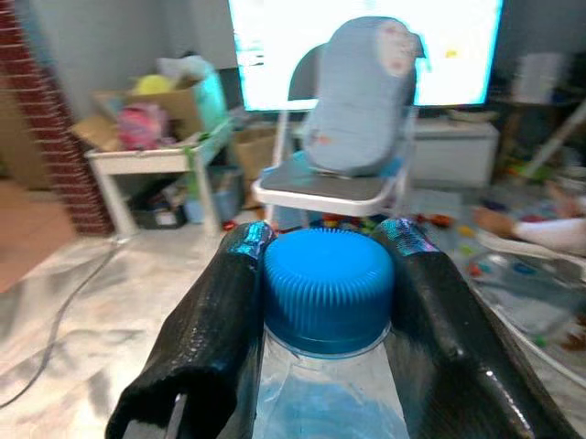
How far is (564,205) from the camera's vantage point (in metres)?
1.092

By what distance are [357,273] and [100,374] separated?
46.17 inches

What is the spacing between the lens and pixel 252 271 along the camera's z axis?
7.1 cm

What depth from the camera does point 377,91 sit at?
1000 millimetres

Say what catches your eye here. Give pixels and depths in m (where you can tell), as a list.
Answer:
- ribbed blue cap (328, 291): 0.068 m
- clear bottle (326, 401)
- white folding chair (333, 187): 1.001 m
- bright screen (309, 26)

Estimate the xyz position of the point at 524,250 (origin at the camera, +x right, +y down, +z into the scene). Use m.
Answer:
(0.596, 0.092, 0.954)

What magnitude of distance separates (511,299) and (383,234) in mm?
1223

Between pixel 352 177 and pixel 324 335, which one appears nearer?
pixel 324 335

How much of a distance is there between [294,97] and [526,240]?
77.2cm

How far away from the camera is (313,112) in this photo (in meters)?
1.063

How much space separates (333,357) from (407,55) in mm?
1061

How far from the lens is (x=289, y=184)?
103.8cm

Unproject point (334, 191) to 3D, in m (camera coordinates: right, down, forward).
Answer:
(0.109, -0.060, 0.977)

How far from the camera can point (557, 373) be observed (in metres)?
0.900

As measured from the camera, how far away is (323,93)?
1055 mm

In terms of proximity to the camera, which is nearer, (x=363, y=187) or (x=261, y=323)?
(x=261, y=323)

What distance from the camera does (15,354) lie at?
3.631 feet
